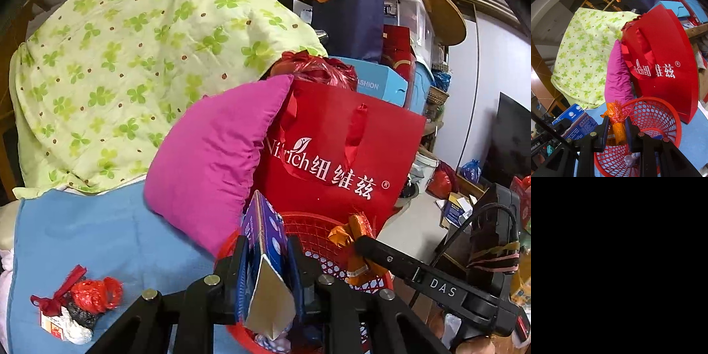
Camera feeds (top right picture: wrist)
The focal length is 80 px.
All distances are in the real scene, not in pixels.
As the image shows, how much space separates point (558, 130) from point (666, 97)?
306 mm

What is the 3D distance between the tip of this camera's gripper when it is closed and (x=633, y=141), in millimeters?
64

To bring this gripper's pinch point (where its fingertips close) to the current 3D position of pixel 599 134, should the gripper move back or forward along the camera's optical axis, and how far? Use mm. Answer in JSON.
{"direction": "back", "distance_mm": 55}

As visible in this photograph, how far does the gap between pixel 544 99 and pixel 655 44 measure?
1.567 m

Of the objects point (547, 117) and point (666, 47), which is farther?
point (547, 117)

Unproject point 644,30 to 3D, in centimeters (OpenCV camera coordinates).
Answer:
(7.1, -16.1, 18.1)

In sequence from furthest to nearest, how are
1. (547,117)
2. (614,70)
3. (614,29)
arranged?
(547,117)
(614,29)
(614,70)

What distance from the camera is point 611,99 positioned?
406 mm

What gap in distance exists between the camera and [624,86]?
0.372 m

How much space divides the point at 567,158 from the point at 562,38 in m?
4.250

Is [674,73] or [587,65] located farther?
[587,65]

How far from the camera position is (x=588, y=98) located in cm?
99.7

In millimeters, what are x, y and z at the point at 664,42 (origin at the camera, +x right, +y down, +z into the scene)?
(110, -113, 161)

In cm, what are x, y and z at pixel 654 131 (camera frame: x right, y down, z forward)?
(13.1, 15.6, 26.1)

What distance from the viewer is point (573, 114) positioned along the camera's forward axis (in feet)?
0.486

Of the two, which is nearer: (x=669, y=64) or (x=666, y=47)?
(x=666, y=47)

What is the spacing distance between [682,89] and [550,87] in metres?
1.519

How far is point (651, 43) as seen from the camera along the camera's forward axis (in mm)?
192

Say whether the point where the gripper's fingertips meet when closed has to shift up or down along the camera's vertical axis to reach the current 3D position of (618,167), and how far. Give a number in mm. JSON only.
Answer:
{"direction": "down", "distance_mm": 180}

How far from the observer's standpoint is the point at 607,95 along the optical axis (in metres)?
0.457

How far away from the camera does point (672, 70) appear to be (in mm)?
180

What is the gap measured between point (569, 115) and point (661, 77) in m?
0.257

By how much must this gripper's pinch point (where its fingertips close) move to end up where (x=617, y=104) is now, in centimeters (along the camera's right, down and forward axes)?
(0.1, -2.3, 0.4)

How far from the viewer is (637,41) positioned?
23.5 centimetres

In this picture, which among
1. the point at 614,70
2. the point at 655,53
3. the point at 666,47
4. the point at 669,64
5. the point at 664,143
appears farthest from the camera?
the point at 614,70

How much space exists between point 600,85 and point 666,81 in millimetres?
908

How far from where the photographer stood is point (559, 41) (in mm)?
2609
